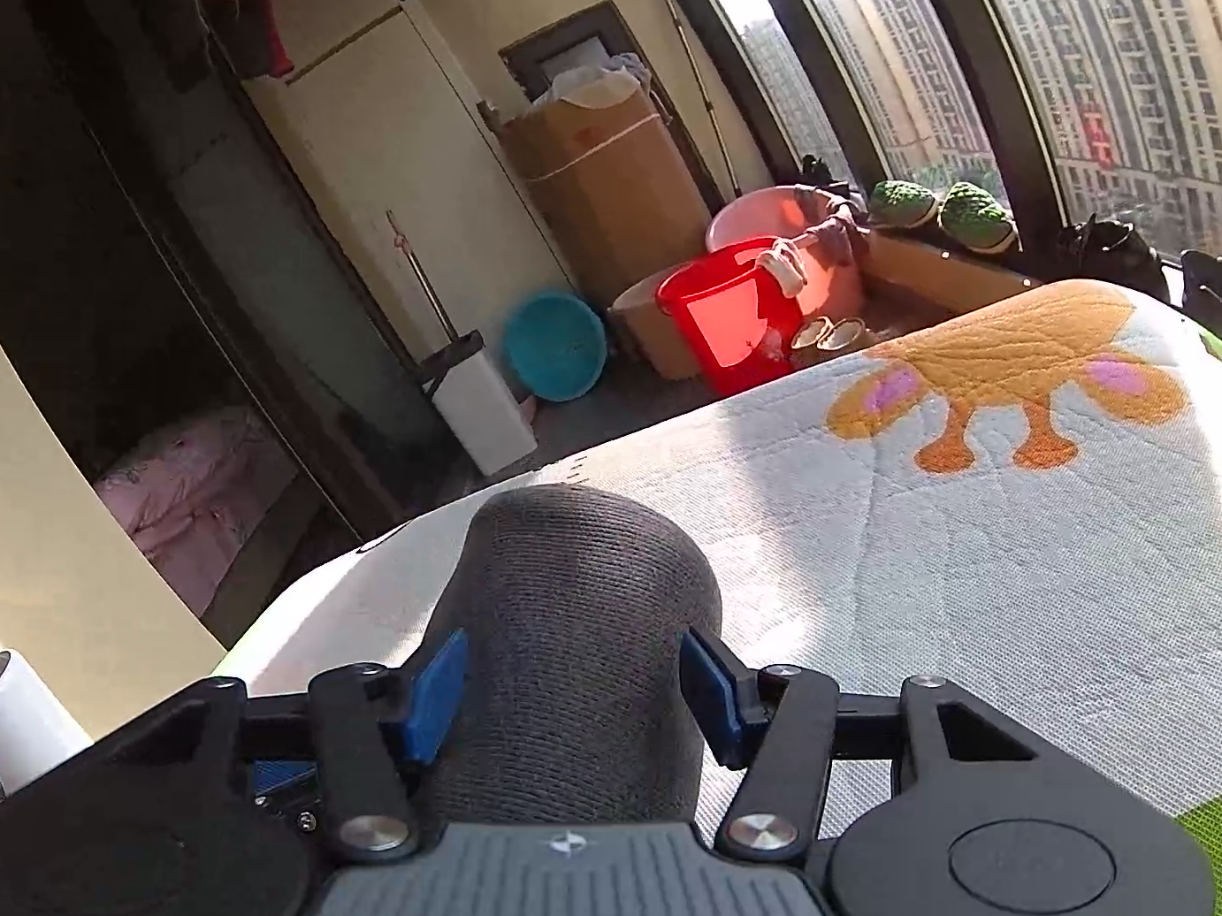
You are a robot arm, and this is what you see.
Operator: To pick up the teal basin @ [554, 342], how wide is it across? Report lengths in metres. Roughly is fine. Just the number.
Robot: 0.4
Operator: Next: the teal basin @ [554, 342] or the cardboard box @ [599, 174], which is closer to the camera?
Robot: cardboard box
